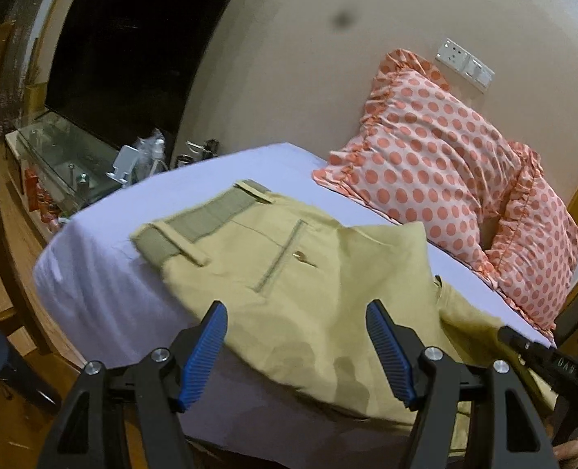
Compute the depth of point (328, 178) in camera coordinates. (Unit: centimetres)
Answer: 46.9 cm
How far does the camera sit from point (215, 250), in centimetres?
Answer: 17.1 cm
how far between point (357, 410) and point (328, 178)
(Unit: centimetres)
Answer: 42.2 cm
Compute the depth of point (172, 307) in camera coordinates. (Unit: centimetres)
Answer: 13.9 cm
